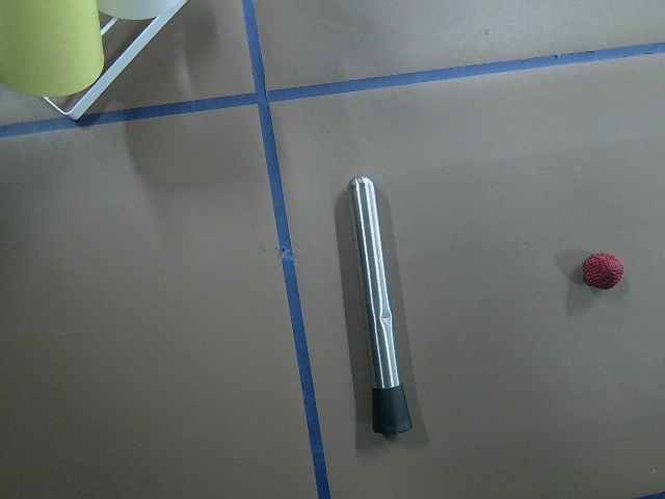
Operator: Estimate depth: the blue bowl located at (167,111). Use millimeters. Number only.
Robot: not in view
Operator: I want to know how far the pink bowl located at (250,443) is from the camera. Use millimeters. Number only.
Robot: not visible
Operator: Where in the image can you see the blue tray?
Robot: can't see any blue tray
